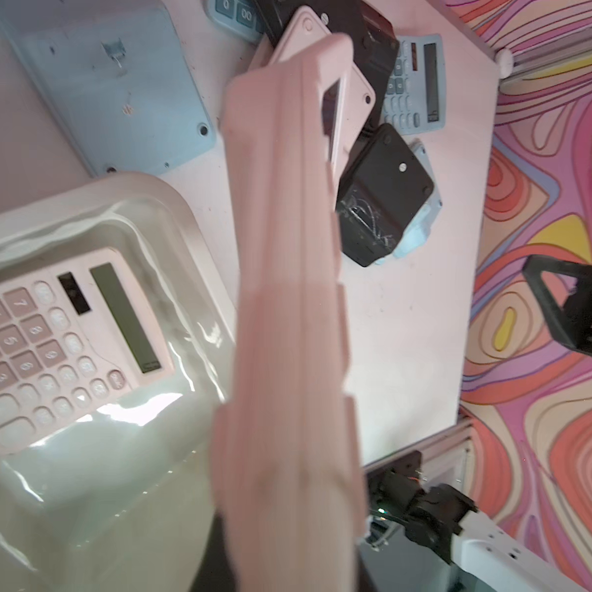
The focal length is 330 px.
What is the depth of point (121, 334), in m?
0.285
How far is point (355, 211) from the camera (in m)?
0.402
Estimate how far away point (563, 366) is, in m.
0.638
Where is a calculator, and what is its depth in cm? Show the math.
Position in the image: (37, 348)
Edge pixels: (7, 280), (77, 418)
Size in the image = √((77 - 7)² + (418 - 280)²) = 155 px
Real size ≈ 11.9 cm
Depth = focal length · real size / size in the image = 330 · 11.9 / 155 = 25.3 cm
